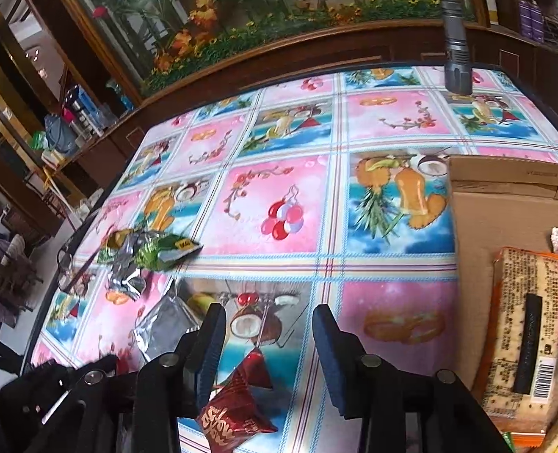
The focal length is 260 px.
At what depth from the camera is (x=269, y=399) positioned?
14.2cm

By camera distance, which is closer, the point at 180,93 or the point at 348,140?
the point at 348,140

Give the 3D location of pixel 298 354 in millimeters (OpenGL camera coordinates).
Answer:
(14, -84, -156)

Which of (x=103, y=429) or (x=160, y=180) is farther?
(x=160, y=180)

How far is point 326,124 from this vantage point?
316 mm

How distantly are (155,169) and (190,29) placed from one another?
961mm

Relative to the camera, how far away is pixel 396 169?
0.753ft

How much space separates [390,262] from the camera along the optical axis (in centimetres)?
17.5

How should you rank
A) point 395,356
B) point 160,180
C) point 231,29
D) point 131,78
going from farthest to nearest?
1. point 131,78
2. point 231,29
3. point 160,180
4. point 395,356

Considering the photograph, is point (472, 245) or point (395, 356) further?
point (472, 245)

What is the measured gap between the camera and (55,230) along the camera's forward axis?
2588 millimetres

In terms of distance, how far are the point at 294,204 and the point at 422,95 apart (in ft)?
0.869

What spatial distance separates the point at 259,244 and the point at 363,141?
0.536 feet

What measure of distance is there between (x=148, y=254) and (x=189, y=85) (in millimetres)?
1165

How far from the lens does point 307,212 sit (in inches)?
9.09

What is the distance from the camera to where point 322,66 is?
38.38 inches

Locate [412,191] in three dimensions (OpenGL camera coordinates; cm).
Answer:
(11.7, 3.2, -20.6)

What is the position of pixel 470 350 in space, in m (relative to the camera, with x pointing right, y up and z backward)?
(0.120, -0.073, -0.115)

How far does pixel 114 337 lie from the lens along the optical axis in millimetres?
216

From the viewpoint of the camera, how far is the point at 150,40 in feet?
3.147

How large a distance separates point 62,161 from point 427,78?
2064mm

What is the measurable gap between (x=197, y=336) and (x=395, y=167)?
22.6 cm

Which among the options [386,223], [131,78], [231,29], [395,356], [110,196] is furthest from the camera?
[131,78]
